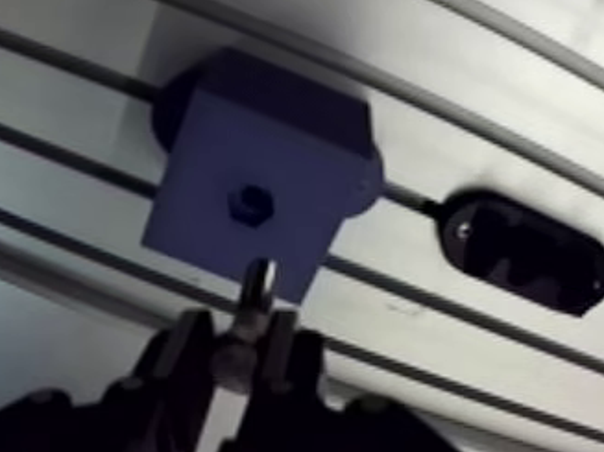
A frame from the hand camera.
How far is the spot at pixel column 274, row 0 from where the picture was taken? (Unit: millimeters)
About 313 millimeters from the camera.

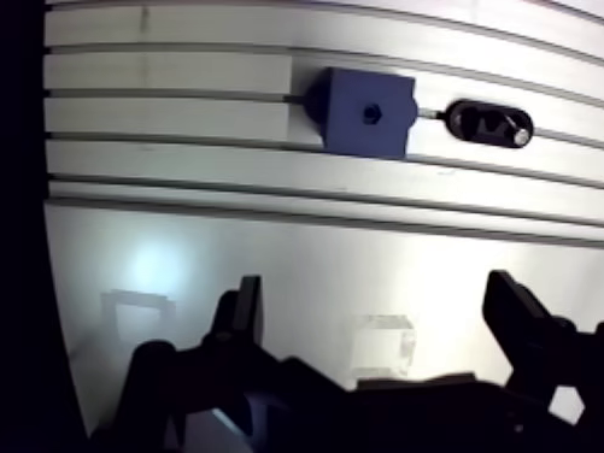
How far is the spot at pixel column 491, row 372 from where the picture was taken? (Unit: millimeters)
About 578 millimeters from the camera.

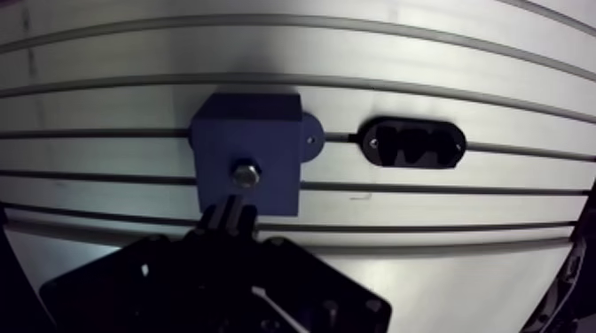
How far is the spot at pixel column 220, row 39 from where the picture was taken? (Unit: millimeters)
About 256 millimeters from the camera.

